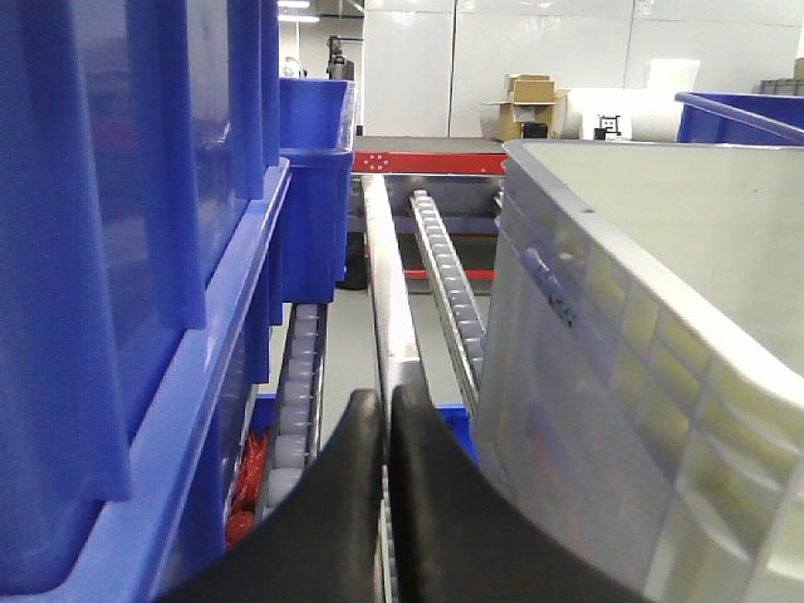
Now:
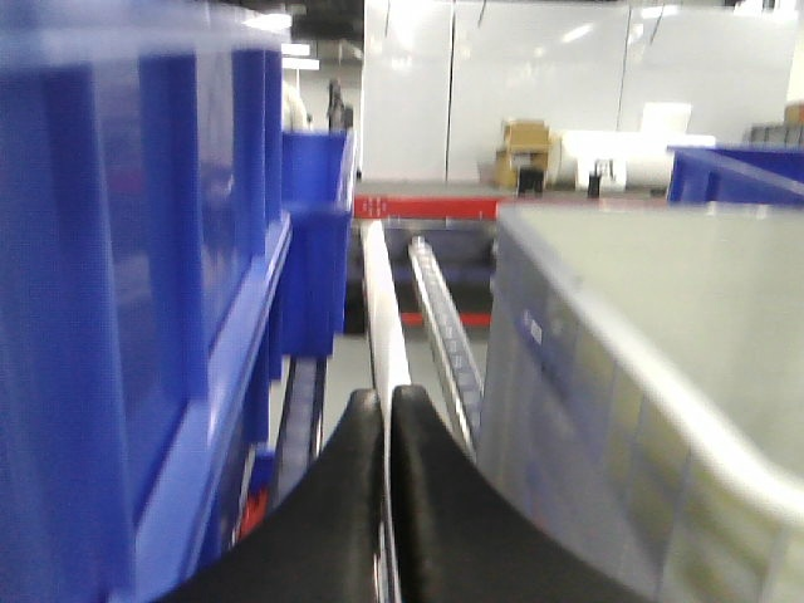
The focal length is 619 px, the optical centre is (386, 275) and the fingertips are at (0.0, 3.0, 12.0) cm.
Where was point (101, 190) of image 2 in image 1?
[80, 101]
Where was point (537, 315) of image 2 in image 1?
[543, 250]
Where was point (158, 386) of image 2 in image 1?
[155, 315]
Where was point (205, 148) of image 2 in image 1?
[198, 90]
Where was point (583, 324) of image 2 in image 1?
[594, 248]
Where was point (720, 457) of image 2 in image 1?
[741, 362]
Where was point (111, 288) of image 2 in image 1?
[94, 205]
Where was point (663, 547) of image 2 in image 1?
[676, 455]
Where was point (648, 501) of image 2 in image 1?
[661, 413]
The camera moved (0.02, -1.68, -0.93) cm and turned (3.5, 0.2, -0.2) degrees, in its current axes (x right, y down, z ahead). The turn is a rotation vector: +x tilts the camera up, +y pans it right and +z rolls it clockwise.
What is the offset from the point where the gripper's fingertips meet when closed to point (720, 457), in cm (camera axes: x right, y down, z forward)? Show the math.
In image 1: (741, 362)
Lens distortion: small
Corrected for the turn = (741, 362) rotated by (-3.5, -0.2, 0.2) degrees = (742, 402)
Parallax in y = 402 - 457 = -55 px
Pixels from centre = 402 - 275 = 127 px
Depth = (focal length · move down - pixels from centre · move ahead) / parallax = (619 · (-1.68) - 127 · (-0.93)) / (-55) = (-1039.92 - (-118.11)) / (-55) = -921.81 / (-55) = 16.8 cm
Right of the camera = (x - centre x) · depth / focal length = (720 - 386) · 16.8 / 619 = 9.1 cm
Down from the camera = (y - centre y) · depth / focal length = (457 - 275) · 16.8 / 619 = 4.9 cm
From the fingertips = (right, down, depth) - fingertips = (9.1, 4.9, 16.8) - (0.0, 3.0, 12.0) = (9.1, 1.9, 4.8) cm
Between the fingers? no
